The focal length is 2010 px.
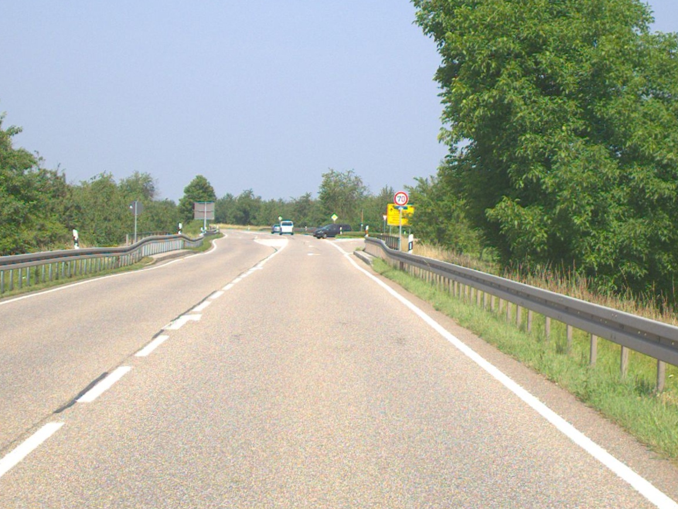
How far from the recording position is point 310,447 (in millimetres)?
13616

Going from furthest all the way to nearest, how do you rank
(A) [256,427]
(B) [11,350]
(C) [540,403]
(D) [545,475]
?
(B) [11,350] → (C) [540,403] → (A) [256,427] → (D) [545,475]

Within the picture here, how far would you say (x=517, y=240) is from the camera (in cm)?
6009

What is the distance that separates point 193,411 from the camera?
632 inches

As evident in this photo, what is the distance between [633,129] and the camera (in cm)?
5446

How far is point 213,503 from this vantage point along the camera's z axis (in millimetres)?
10868

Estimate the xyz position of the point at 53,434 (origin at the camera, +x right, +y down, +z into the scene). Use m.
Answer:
(-2.01, 1.26, 14.13)

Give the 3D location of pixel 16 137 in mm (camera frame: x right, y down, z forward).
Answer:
(-8803, -3171, 54684)

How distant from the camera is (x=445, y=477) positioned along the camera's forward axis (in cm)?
1207

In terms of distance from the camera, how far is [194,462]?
12698mm

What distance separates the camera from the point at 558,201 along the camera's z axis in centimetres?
5442

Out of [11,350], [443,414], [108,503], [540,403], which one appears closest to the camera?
[108,503]

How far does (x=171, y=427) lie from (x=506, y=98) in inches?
1571

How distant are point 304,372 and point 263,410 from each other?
411 centimetres

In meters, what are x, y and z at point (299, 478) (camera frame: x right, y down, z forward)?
(-0.23, 1.32, 11.98)

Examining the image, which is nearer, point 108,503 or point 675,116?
point 108,503

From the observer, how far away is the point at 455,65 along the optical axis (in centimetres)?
5936

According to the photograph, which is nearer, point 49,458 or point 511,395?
point 49,458

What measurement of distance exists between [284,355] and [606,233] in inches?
1264

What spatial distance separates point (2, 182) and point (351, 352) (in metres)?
29.6

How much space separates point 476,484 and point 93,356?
10935 mm

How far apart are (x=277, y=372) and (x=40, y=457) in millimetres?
7725

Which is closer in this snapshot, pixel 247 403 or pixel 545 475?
pixel 545 475
